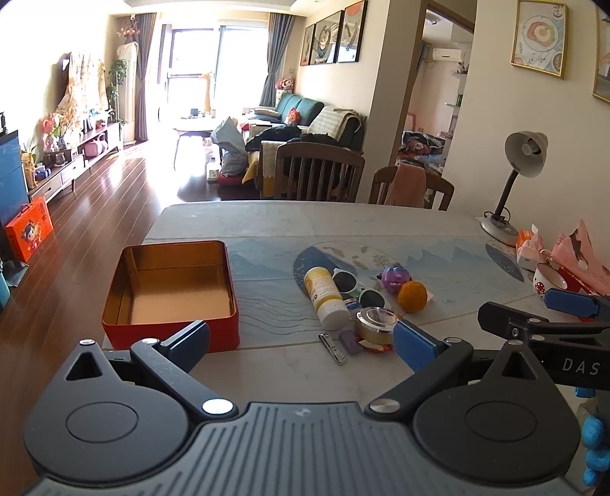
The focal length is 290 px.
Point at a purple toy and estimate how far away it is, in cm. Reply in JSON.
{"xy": [397, 277], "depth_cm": 49.3}
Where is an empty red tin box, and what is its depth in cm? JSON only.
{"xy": [172, 294], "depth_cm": 43.3}
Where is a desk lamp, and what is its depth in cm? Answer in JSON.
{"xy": [505, 195], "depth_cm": 82.5}
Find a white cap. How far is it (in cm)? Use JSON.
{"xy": [333, 315], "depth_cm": 40.2}
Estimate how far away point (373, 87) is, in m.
2.008
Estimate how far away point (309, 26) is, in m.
3.317
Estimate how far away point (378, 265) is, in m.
0.594
